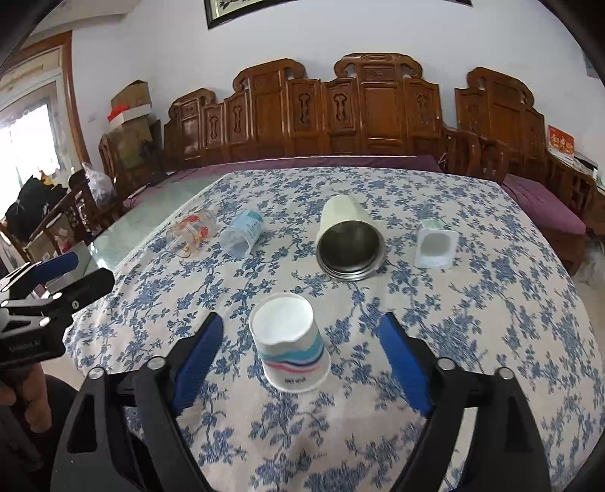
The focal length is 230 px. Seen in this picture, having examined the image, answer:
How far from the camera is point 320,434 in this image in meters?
0.164

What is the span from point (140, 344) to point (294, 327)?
257 millimetres

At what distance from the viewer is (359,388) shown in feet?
0.646

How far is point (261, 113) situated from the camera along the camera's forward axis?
131.5 cm

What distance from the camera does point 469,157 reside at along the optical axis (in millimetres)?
621

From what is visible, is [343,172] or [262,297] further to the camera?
[343,172]

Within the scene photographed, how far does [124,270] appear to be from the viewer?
0.416 m

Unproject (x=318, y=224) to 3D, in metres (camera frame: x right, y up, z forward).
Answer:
(0.033, 0.058, 0.444)

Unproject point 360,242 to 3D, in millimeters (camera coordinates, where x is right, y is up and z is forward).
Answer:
(85, 18, 325)

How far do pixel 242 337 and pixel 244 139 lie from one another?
4.915ft

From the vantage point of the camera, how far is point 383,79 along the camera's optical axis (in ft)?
3.246

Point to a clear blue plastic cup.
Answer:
[242, 233]

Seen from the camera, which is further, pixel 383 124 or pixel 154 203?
pixel 383 124

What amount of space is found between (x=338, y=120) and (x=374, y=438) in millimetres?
1419

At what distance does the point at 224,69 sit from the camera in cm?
122.1

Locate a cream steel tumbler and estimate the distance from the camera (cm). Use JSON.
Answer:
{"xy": [349, 238], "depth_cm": 32.0}

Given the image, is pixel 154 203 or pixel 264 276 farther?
pixel 154 203

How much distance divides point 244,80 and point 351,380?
5.653 ft

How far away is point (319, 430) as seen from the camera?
0.168m

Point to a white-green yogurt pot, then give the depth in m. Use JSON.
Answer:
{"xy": [434, 244], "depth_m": 0.294}
